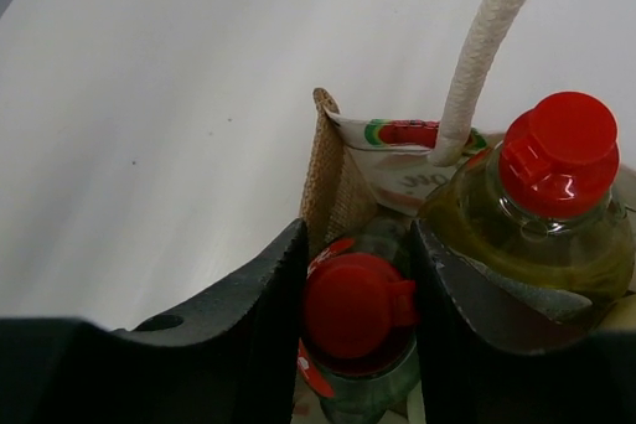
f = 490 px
How wide is the red cap @ (x=559, y=155) from the gripper's point of view? (Unit: centimeters) A rough figure will do. Digits only. Answer: 3
What distance is the bottle @ (x=358, y=351) from the camera at? (Unit: centimeters) A rough figure will do. Digits only. Answer: 11
